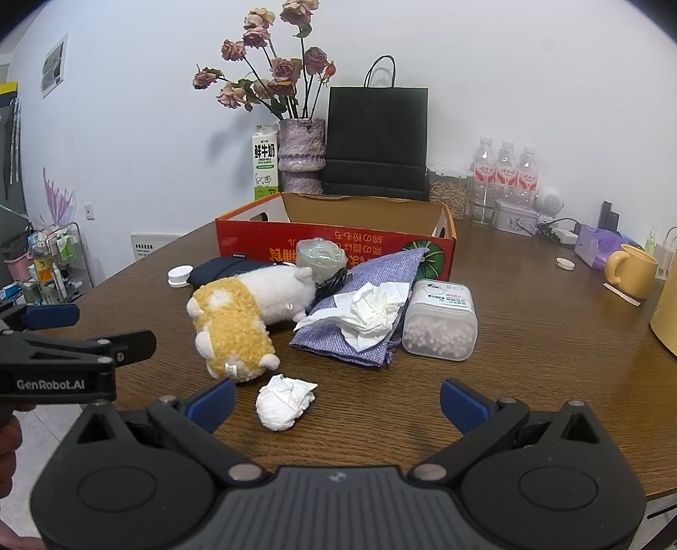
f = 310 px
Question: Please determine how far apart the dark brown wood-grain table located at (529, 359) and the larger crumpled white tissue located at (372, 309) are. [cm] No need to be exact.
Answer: 17 cm

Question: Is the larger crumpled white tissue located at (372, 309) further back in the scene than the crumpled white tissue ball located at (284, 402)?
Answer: Yes

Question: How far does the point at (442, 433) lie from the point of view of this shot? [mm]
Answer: 206 mm

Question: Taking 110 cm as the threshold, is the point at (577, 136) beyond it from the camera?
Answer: No

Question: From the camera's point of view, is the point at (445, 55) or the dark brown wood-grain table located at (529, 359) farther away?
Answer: The point at (445, 55)

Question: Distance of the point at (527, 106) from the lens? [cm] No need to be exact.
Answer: 62 cm

